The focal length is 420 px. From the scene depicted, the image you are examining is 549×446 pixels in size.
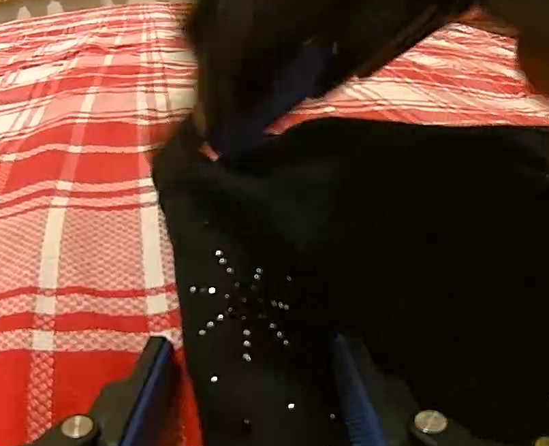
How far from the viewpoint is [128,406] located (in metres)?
0.080

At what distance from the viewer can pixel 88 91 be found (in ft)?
0.990

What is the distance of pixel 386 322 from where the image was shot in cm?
11.8

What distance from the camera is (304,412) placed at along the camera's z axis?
10.0cm

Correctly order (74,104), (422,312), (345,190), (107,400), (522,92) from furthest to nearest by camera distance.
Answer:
(522,92) → (74,104) → (345,190) → (422,312) → (107,400)

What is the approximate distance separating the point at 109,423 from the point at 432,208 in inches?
4.84

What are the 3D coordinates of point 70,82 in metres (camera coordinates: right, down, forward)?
(-0.182, -0.129, 0.330)

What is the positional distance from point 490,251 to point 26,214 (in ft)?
0.599

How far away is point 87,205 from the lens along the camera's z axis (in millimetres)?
166

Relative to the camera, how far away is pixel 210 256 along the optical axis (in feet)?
0.433

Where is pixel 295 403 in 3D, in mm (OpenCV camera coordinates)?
(6, 47, 102)

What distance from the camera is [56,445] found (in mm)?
63

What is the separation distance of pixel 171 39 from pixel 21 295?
49.3cm

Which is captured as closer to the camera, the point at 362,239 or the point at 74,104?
the point at 362,239

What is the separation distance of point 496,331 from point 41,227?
6.72 inches

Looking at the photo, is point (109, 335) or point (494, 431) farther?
point (109, 335)

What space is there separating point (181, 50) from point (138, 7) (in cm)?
76.2

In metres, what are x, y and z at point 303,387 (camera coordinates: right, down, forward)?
(0.008, 0.044, 0.105)

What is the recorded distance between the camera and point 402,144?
0.162m

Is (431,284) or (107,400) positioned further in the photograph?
(431,284)

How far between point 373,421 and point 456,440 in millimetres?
18

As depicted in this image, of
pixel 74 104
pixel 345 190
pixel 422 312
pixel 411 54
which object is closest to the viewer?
pixel 422 312

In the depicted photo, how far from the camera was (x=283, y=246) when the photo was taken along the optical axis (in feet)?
0.438
